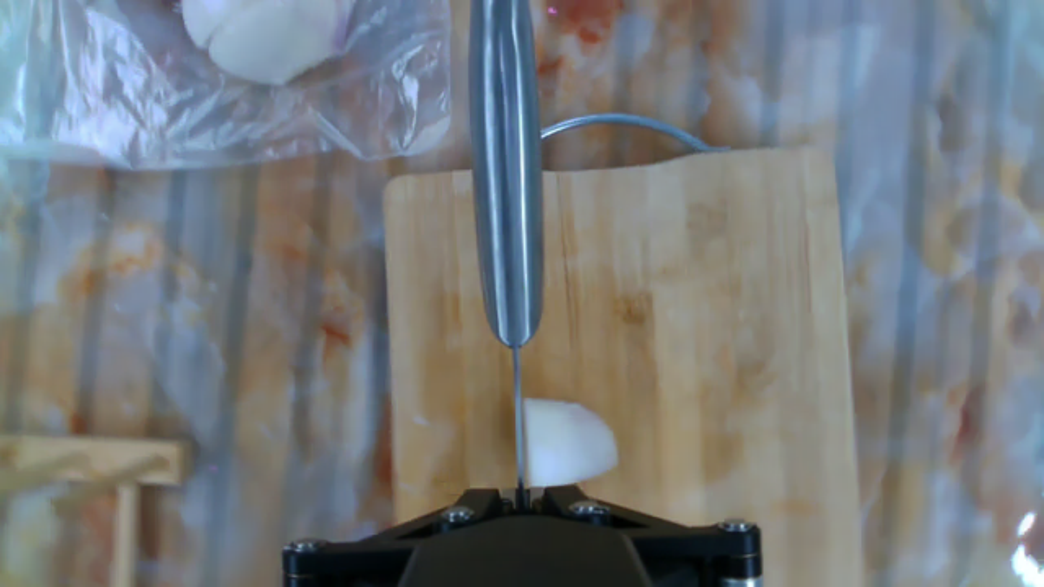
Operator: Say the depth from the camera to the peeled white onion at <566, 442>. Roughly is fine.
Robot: Measured from the camera, the peeled white onion at <566, 442> is 35 cm away.
